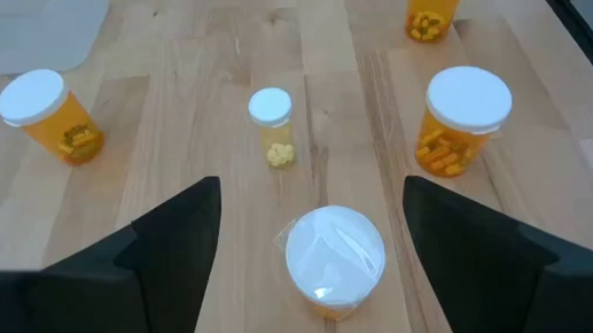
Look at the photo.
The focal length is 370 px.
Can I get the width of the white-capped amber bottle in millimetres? 45
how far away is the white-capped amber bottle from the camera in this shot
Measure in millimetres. 164
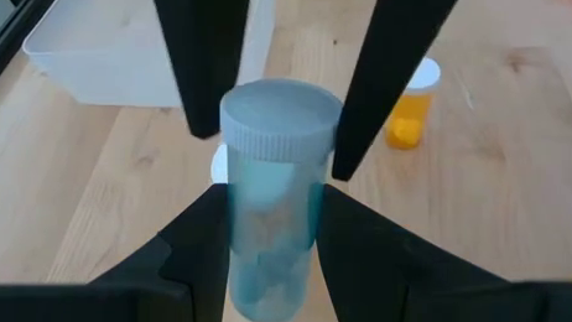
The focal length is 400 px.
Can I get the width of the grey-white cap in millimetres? 23
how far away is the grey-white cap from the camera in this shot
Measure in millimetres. 80
